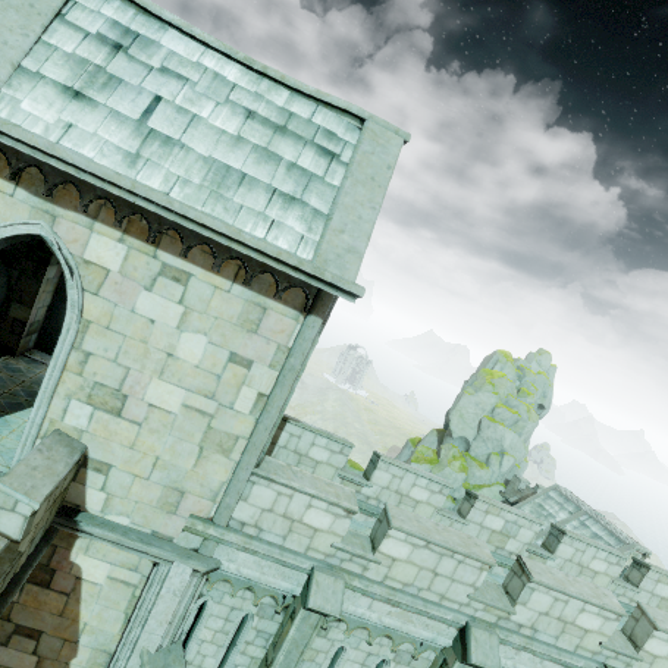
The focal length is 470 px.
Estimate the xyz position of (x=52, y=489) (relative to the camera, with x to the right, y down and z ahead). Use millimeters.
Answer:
(-4042, 2226, 6300)

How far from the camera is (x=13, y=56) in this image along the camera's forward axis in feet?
21.2

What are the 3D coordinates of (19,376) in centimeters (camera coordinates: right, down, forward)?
(-819, 111, 1145)

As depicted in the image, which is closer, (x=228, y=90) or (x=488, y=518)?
(x=228, y=90)

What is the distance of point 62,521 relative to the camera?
7597mm

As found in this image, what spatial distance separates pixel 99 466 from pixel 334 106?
24.7 ft

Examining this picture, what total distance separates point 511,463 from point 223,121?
4753 centimetres

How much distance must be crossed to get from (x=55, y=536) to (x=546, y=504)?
40461 mm

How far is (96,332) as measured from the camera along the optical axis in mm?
7487

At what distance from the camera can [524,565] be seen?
10026mm

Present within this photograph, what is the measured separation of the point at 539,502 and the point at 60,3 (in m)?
43.8

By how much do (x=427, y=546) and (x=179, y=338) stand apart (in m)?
6.19

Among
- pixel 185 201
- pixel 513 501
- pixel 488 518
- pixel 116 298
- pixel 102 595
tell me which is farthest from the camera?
pixel 513 501

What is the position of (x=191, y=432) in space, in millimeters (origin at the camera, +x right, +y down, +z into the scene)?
(-2544, 1743, 8060)

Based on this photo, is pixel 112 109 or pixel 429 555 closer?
pixel 112 109

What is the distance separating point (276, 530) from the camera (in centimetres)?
867

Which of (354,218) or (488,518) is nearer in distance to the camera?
(354,218)

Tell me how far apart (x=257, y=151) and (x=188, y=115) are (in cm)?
120

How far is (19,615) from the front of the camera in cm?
808

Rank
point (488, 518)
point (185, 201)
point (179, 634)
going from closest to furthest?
point (185, 201) → point (179, 634) → point (488, 518)

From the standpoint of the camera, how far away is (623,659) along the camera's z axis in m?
10.5

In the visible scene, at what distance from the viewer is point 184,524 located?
8331 mm

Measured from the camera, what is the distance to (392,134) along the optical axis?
8.50 meters
